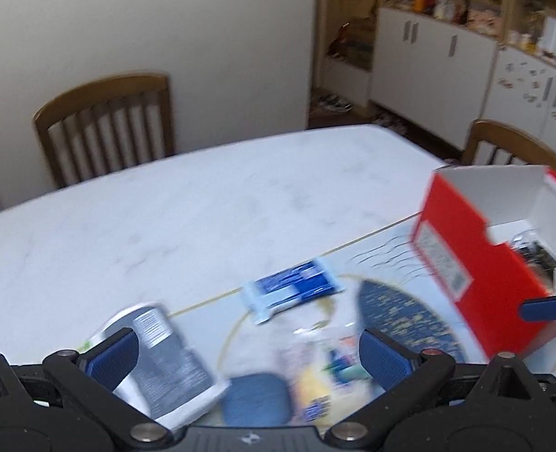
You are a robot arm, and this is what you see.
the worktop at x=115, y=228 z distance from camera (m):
0.41
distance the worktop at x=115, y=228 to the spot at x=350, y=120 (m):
2.56
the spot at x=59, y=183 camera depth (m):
0.90
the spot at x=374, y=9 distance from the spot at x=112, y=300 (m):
2.79
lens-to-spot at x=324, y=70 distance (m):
2.98
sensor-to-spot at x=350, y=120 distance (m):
2.68
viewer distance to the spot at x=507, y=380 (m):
0.07
